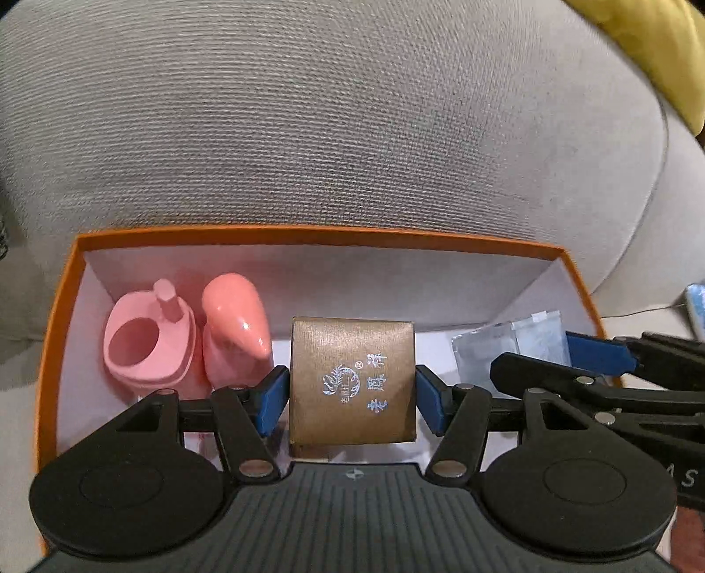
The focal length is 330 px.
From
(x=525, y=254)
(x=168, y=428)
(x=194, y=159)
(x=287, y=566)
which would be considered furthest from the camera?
(x=525, y=254)

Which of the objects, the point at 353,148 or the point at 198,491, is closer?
the point at 198,491

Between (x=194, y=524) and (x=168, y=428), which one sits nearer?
(x=194, y=524)

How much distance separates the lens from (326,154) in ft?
0.513

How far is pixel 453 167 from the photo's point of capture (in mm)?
176

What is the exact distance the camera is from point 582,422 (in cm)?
6.7

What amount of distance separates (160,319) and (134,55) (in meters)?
0.138

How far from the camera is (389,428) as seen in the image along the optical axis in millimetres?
129

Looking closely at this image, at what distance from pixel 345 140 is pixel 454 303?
15.1 cm

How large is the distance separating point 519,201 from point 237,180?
0.606 ft

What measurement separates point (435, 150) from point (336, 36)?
0.272ft

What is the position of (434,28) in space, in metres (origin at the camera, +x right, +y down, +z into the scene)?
(0.041, -0.132, 0.119)

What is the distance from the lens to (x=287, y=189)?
166mm

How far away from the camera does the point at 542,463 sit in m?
0.053

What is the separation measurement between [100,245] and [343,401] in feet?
0.498

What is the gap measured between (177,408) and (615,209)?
14.16 inches

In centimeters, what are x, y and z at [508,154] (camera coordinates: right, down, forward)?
(10.0, -8.8, 17.6)

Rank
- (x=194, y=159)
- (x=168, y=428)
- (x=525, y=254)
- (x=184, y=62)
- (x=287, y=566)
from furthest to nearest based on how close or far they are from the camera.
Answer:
(x=525, y=254)
(x=194, y=159)
(x=184, y=62)
(x=168, y=428)
(x=287, y=566)

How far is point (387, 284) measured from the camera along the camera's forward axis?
0.696ft

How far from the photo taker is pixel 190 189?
15.1 cm

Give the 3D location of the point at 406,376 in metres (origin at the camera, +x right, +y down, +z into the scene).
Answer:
(0.023, 0.035, 0.134)

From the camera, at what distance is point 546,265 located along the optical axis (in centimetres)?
20.6
